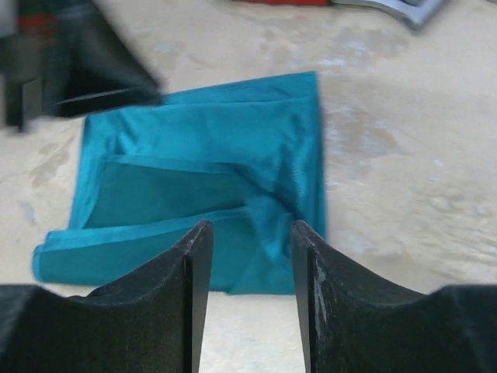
(1) Still short of the cloth @ 210,157 after the jaws advance 60 millimetres straight ahead?
Solution: Yep.
(2) How much do the fingers need to go left or right to get in line with the cloth @ 210,157?
Solution: 38 millimetres left.
